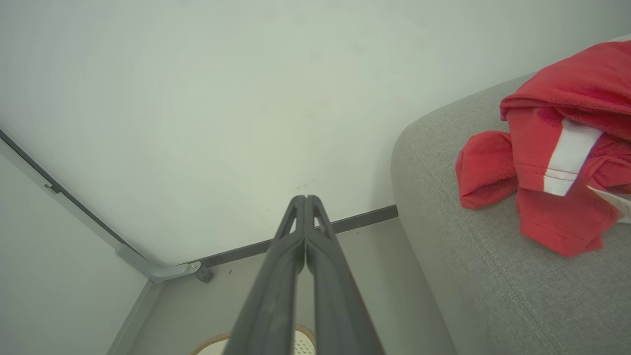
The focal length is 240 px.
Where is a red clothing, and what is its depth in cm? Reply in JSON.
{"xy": [557, 157], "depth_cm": 16.9}
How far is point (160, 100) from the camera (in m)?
0.53
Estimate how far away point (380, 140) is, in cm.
57.6
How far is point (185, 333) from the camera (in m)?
0.72
